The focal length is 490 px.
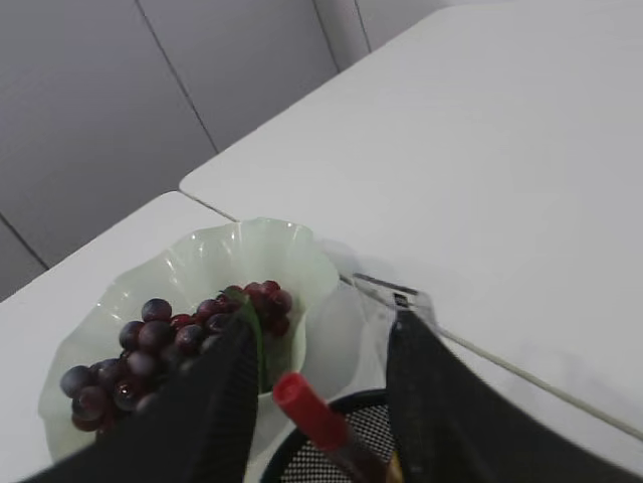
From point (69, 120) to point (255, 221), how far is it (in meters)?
0.672

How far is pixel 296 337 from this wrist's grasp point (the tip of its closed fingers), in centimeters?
19.2

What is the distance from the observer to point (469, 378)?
0.087 m

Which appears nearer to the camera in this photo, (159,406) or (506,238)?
(159,406)

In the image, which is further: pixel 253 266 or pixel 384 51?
pixel 384 51

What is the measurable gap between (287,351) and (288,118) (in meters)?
0.468

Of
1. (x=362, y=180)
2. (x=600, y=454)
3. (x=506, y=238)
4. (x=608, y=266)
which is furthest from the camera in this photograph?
(x=362, y=180)

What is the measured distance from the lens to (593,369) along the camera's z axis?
0.266 metres

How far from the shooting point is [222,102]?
42.65 inches

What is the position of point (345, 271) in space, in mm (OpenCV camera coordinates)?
(18, 40, 409)

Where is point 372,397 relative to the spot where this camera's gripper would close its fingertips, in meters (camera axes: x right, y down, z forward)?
(0.019, 0.040, 0.064)

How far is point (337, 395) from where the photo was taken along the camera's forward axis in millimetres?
316

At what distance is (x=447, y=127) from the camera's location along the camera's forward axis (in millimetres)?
535

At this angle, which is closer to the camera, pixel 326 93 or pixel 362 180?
pixel 362 180

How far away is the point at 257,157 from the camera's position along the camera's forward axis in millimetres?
672

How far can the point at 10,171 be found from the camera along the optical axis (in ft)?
2.889

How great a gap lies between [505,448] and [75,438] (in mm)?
313

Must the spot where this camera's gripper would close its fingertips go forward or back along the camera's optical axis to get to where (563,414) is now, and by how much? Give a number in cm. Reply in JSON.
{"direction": "forward", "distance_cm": 13.3}

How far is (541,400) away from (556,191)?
184 mm

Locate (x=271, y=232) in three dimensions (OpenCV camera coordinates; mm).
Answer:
(-43, 9, 406)

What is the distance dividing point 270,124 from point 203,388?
27.55 inches

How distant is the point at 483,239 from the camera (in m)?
0.375

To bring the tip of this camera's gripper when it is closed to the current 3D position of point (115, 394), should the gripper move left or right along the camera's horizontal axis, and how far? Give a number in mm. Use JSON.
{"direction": "left", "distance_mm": 117}

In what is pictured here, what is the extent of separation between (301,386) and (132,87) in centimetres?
93.4

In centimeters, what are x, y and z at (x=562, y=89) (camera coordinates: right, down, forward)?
(24.4, -13.6, 50.9)

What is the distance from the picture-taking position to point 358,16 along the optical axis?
1.090 m

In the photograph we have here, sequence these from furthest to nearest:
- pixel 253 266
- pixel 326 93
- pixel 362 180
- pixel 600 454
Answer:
pixel 326 93, pixel 362 180, pixel 253 266, pixel 600 454
